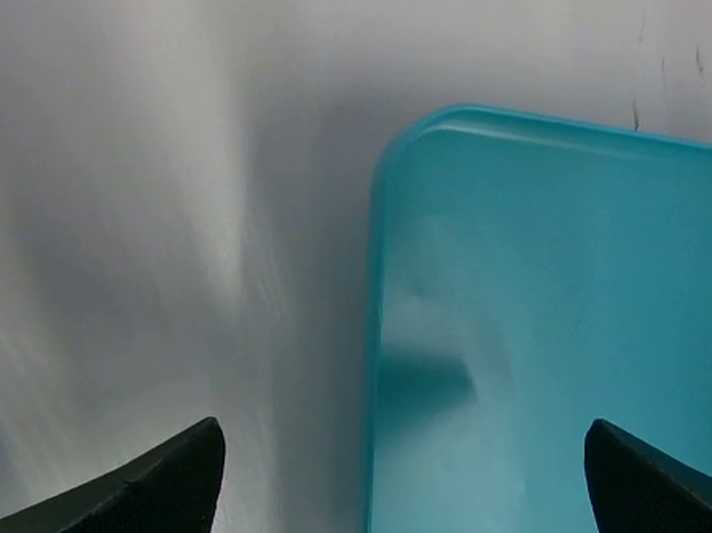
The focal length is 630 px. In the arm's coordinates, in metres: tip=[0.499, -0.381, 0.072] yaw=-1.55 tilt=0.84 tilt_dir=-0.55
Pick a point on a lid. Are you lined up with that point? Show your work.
Lid: at (572, 276)
Where the gripper would land, going straight down: (322, 393)
Offset right in the picture: about 0.068 m
Offset up in the picture: about 0.035 m
Picture right, in the arm's axes = (cos(yaw), sin(yaw)) = (cos(-1.55), sin(-1.55)) = (0.021, -1.000)
Picture up, in the arm's axes = (-sin(yaw), cos(yaw)) = (1.000, 0.021)
Move = offset right * picture right + offset up * picture up = 0.068 * (0.021, -1.000) + 0.035 * (1.000, 0.021) = (0.036, -0.067) m
New position = tip + move = (0.499, -0.381) + (0.036, -0.067) = (0.535, -0.448) m
Distance to move = sqrt(0.036^2 + (-0.067)^2) = 0.076 m
Lined up (within 0.02 m)? 0.076 >= 0.02, so no
